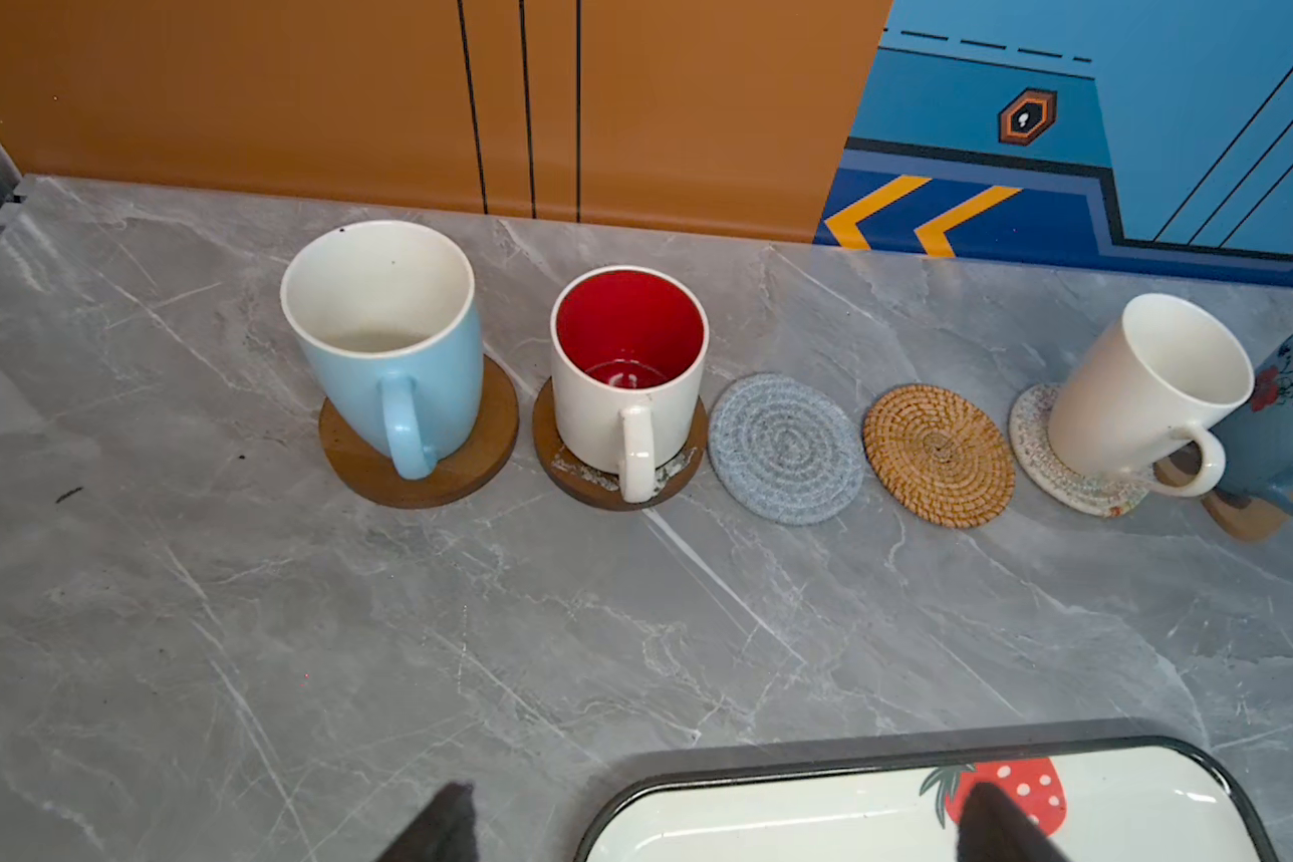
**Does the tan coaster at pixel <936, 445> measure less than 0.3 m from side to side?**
yes

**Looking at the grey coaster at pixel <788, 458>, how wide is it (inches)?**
4.1 in

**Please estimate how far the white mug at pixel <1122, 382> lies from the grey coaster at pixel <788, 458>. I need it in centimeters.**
20.3 cm

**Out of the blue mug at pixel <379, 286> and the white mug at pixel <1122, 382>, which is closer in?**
the blue mug

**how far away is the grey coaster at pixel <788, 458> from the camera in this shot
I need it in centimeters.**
43.8 cm

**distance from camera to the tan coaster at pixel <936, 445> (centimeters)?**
46.6 cm

